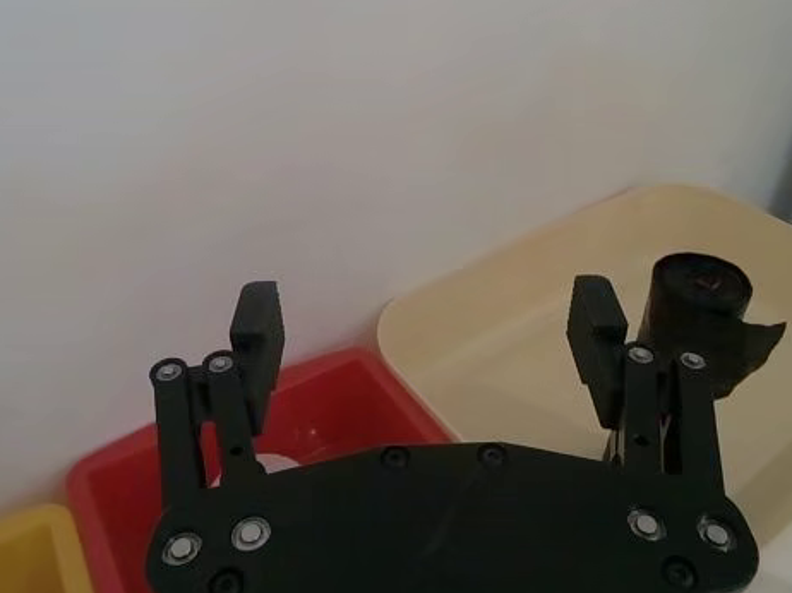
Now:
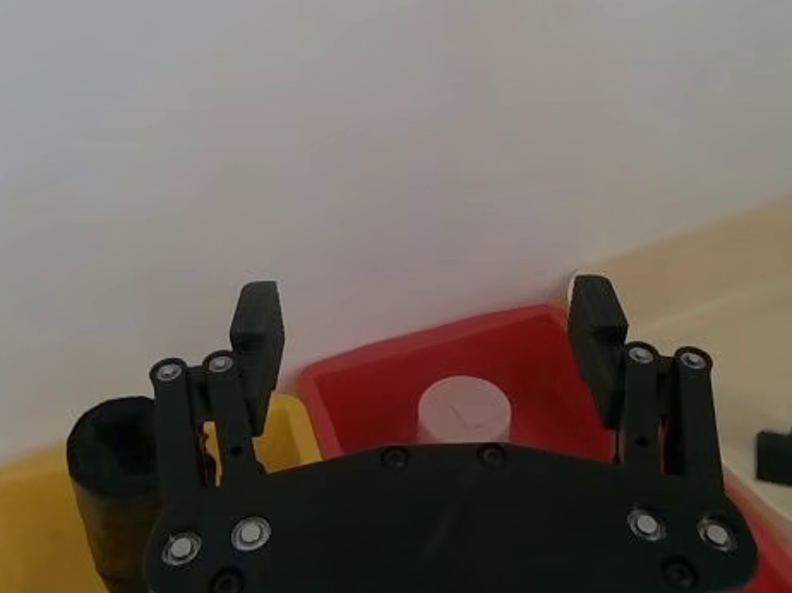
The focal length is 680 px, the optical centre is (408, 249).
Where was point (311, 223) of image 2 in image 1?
[53, 302]
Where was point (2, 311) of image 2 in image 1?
out of view
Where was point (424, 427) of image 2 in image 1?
hidden
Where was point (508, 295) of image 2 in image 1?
[314, 341]
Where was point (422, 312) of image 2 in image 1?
hidden
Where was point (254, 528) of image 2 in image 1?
on the gripper
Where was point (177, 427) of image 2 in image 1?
on the gripper
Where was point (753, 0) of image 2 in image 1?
[542, 11]
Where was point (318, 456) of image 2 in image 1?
[86, 583]
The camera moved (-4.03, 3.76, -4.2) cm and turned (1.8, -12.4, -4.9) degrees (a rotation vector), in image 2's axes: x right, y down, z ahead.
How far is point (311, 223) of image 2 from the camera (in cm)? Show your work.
In image 1: (53, 302)
Lens distortion: small
Without the rotation = (53, 302) rotated by (-1.8, 12.4, 4.9) degrees = (219, 296)
Shift in x = 219 - 311 = -92 px
Pixels from centre = 219 - 408 = -189 px
Depth = (focal length · move right - pixels from centre · move ahead) / shift = (680 · (-4.03) - (-189) · (-4.2)) / (-92) = (-2740.4 - 793.8) / (-92) = -3534.2 / (-92) = 38.4 cm
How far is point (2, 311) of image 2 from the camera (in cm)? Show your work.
In image 1: out of view, so can't triangulate
Depth ≈ 33.2 cm
